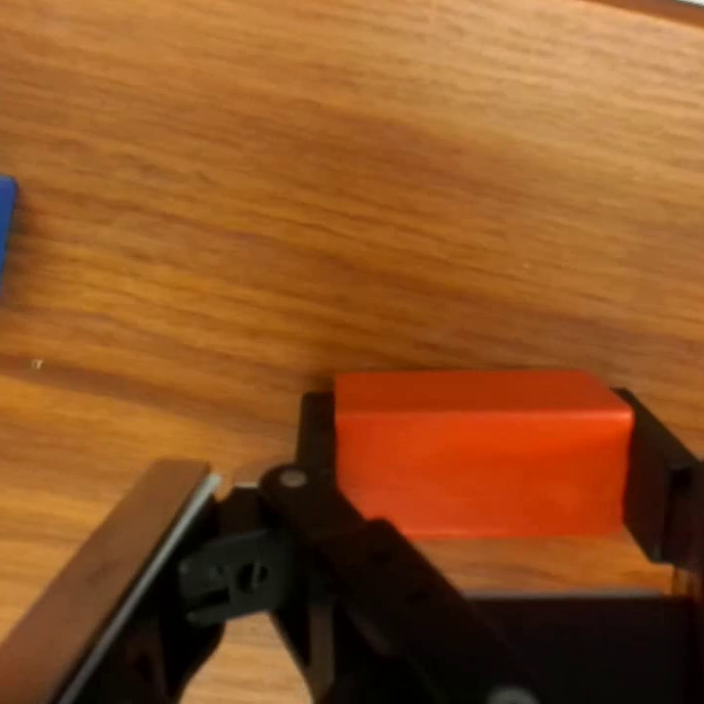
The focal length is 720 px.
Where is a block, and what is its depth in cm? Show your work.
Pixel: (484, 474)
Edges: (483, 371), (486, 537)
Size in the image = sqrt((486 - 483)^2 + (537 - 371)^2) = 166 px
Real size: about 3.6 cm
Distance = focal length * real size / size in the image = 720 * 3.6 / 166 = 15.6 cm
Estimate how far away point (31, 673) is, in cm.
8.0
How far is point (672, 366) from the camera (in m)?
0.167
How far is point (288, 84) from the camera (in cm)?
15.2
